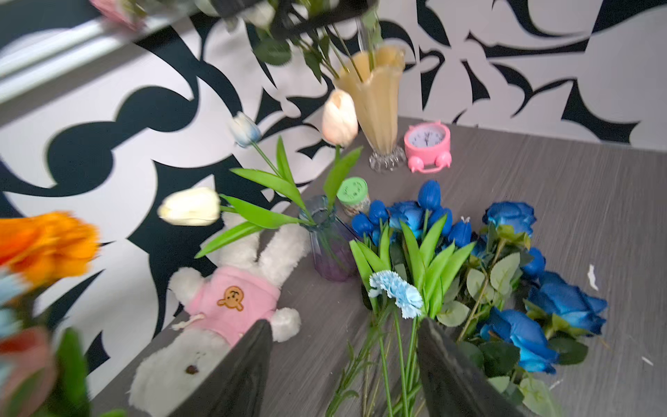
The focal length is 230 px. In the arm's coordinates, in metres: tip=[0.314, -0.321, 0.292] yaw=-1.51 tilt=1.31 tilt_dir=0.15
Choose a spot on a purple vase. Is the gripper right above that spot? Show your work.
Purple vase: at (328, 252)
Spot straight below the gripper: below the picture
Offset right in the picture ~ -0.074 m
Offset up in the picture ~ 0.176 m
Picture right, in the arm's axes = (cos(yaw), sin(yaw)) = (cos(-1.51), sin(-1.51)) = (0.061, -0.998)
Picture up, in the arm's axes = (-sin(yaw), cos(yaw)) = (0.998, 0.061)
Move = offset right * picture right + offset up * picture up = -0.074 * (0.061, -0.998) + 0.176 * (0.998, 0.061) = (0.171, 0.085) m
Target = tip + move = (0.314, -0.321) + (0.171, 0.085) = (0.485, -0.236) m
Distance to move = sqrt(0.171**2 + 0.085**2) = 0.191 m
Lined up (within 0.02 m)? 0.191 >= 0.02, so no
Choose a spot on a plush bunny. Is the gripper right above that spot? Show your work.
Plush bunny: at (224, 306)
Spot straight below the gripper: below the picture
Offset right in the picture ~ -0.244 m
Offset up in the picture ~ 0.124 m
Picture right, in the arm's axes = (cos(yaw), sin(yaw)) = (cos(-1.51), sin(-1.51)) = (0.061, -0.998)
Picture up, in the arm's axes = (-sin(yaw), cos(yaw)) = (0.998, 0.061)
Move = offset right * picture right + offset up * picture up = -0.244 * (0.061, -0.998) + 0.124 * (0.998, 0.061) = (0.109, 0.251) m
Target = tip + move = (0.314, -0.321) + (0.109, 0.251) = (0.423, -0.070) m
Distance to move = sqrt(0.109**2 + 0.251**2) = 0.274 m
Lined up (within 0.02 m)? 0.274 >= 0.02, so no
